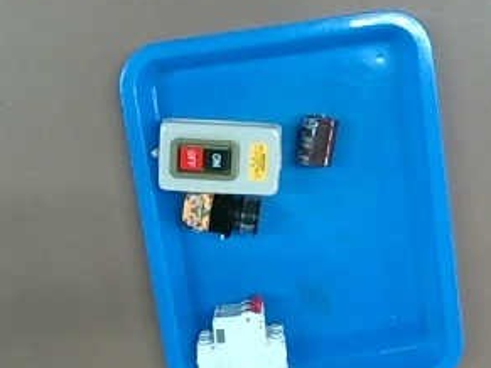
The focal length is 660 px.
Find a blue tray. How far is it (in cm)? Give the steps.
Location: (348, 260)
Edges: (145, 235), (446, 192)
Size in the image = √((446 − 145)² + (235 − 192)²) = 304 px
Actual size ≈ 25.9 cm
Distance from the camera = focal length × actual size / size in the image = 660 × 25.9 / 304 = 56.2 cm
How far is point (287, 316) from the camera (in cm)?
60.1
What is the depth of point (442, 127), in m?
0.580
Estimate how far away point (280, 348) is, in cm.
56.7
